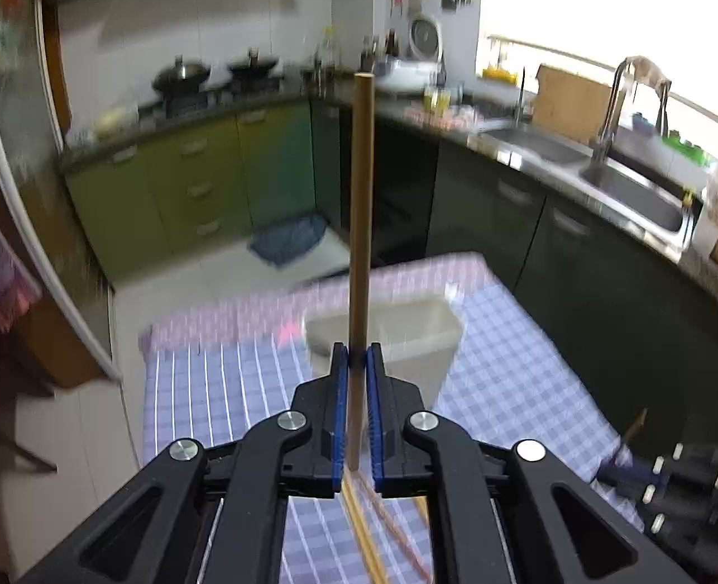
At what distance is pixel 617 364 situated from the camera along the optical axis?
2.415 feet

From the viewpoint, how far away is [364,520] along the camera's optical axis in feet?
1.003

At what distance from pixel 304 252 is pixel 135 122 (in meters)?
1.166

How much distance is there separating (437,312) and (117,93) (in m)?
2.050

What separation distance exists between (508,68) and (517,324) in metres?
1.315

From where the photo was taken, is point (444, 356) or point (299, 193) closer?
point (444, 356)

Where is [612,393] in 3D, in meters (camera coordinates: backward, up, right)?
(-0.770, -0.310, 0.738)

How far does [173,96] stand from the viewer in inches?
52.51

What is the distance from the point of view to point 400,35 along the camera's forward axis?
150.1cm

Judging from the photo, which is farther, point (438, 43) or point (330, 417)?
point (438, 43)

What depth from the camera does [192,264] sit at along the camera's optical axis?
1747 millimetres

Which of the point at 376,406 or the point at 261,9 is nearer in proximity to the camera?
the point at 376,406

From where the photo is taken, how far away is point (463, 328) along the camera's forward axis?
0.982ft

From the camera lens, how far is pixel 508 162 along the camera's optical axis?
2.681ft

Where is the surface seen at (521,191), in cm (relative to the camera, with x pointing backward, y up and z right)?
(-83.0, 26.6, 44.1)

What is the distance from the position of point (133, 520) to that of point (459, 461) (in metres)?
0.069

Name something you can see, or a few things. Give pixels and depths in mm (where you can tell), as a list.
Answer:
- pale chopstick (361, 217)
- sink (632, 194): 750 mm

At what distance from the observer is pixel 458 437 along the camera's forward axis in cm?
7.2
